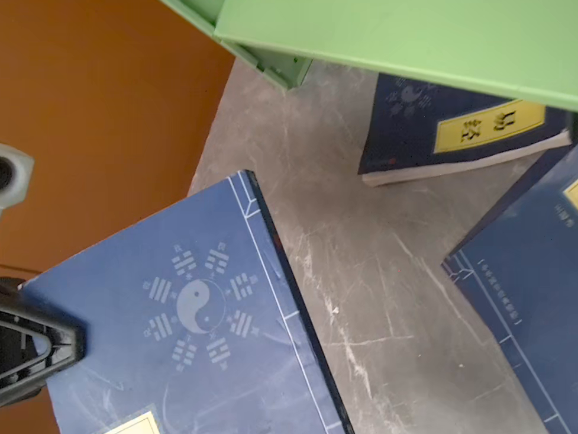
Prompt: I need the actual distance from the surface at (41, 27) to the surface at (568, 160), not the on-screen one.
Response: 677 mm

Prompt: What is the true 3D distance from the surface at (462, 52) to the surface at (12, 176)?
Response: 262 mm

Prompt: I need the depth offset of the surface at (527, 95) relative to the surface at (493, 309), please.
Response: -81 mm

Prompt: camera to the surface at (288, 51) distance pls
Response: 344 mm

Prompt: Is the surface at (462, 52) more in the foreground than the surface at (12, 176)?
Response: yes

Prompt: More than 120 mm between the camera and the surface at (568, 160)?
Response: yes

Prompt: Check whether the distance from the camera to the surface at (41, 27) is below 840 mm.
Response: yes

